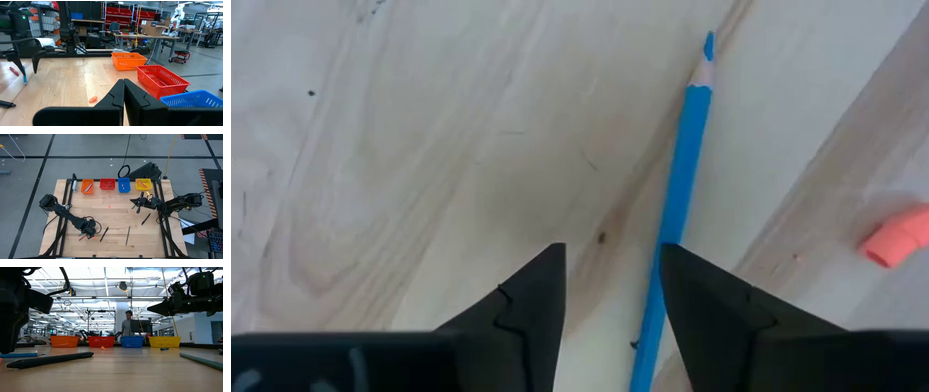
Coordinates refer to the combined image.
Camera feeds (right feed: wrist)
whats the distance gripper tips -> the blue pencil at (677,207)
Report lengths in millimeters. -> It measures 26 mm.
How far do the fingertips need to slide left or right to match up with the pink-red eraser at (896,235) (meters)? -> Just about 0.086 m to the right.
